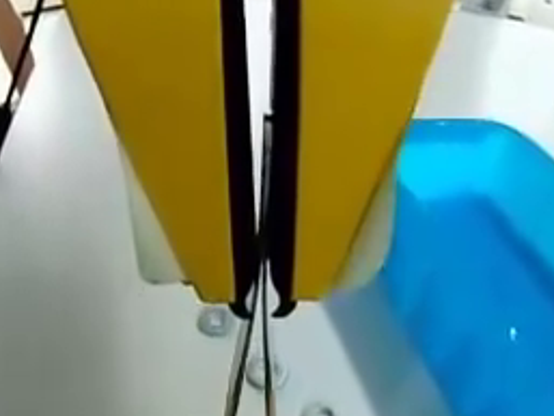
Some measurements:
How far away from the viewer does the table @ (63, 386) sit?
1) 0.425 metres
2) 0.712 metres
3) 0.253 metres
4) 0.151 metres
4
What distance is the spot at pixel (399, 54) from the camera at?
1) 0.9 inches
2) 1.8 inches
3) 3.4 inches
2
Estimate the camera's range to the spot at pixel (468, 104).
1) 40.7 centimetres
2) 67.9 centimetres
1
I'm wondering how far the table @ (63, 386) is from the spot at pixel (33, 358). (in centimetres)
2.1 centimetres
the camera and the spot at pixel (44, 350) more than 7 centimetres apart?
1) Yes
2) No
1
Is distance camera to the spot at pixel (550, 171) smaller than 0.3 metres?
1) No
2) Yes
2
